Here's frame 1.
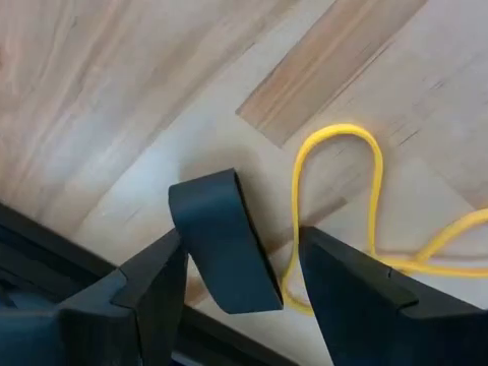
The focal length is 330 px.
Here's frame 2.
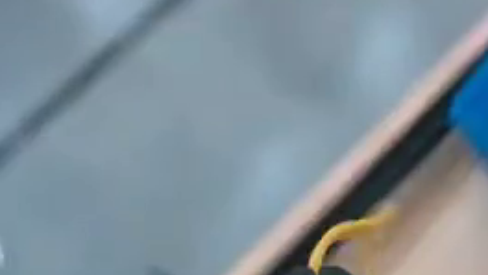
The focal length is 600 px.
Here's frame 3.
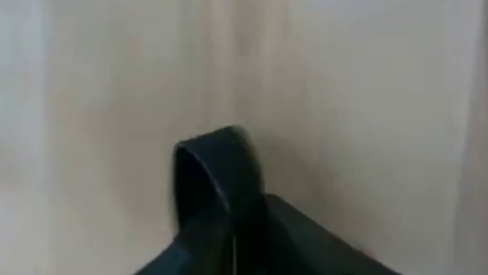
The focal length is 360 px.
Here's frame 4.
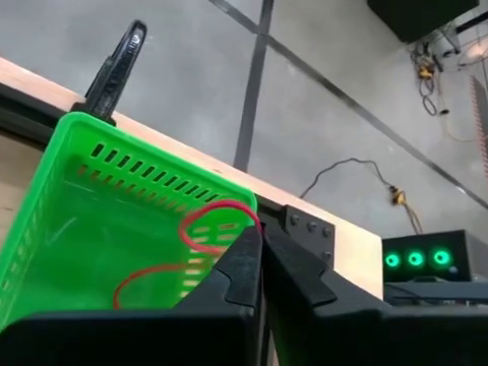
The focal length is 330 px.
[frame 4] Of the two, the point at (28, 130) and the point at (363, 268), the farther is the point at (363, 268).
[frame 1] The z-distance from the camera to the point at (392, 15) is 7 centimeters.
